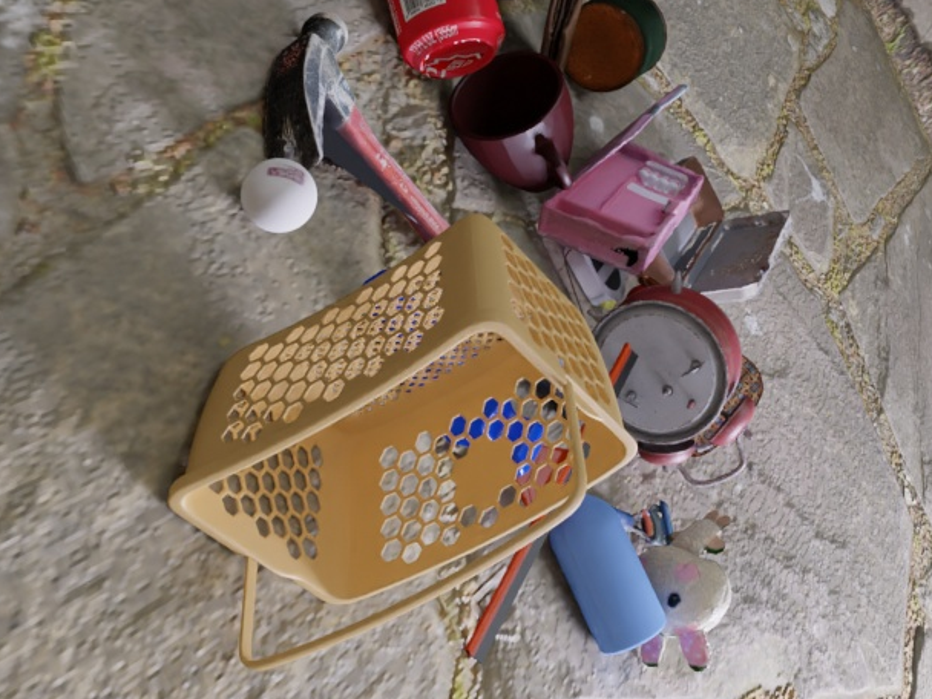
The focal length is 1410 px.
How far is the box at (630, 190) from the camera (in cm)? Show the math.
Opposite edges: (537, 229), (687, 88)
Physical size ≈ 16.6 cm
Size in pixels = √((687 - 537)² + (229 - 88)²) = 206 px
Depth = focal length × physical size / size in pixels = 1410 × 16.6 / 206 = 113.6 cm
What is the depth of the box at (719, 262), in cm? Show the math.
Opposite edges: (694, 157), (651, 284)
Physical size ≈ 12.4 cm
Size in pixels = √((694 - 651)² + (284 - 157)²) = 134 px
Depth = focal length × physical size / size in pixels = 1410 × 12.4 / 134 = 130.5 cm
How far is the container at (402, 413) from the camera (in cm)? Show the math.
Opposite edges: (196, 528), (573, 304)
Physical size ≈ 20.1 cm
Size in pixels = √((573 - 196)² + (528 - 304)²) = 439 px
Depth = focal length × physical size / size in pixels = 1410 × 20.1 / 439 = 64.6 cm
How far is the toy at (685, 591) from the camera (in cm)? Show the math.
Opposite edges: (699, 518), (698, 671)
Physical size ≈ 10.2 cm
Size in pixels = √((699 - 698)² + (671 - 518)²) = 153 px
Depth = focal length × physical size / size in pixels = 1410 × 10.2 / 153 = 94.0 cm
